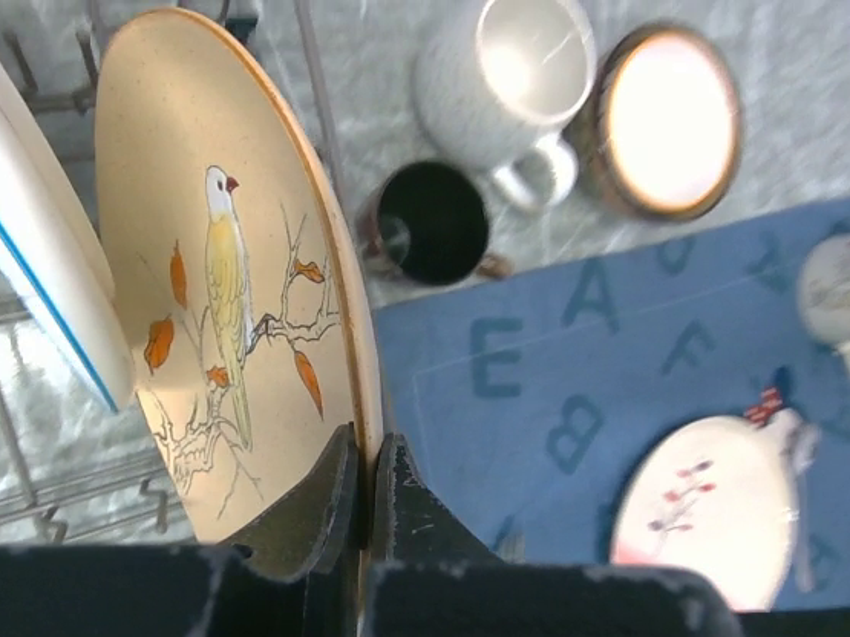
Could the gripper sweep through the whole right half of the photo and hit the part of the tan plate at (244, 310)? No.
Turning the camera which way, right or left, would succeed in moving the tan plate at (244, 310) toward the centre of the frame? Left.
